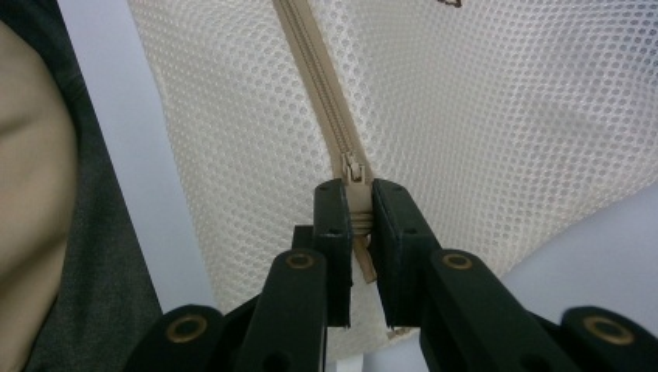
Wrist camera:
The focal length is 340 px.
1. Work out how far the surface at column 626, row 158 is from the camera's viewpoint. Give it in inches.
5.8 in
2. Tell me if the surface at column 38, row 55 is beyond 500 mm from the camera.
No
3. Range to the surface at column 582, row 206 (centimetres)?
15.2 cm
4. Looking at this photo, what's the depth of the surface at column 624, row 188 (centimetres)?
14.9 cm
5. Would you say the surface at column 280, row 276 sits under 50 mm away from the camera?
No
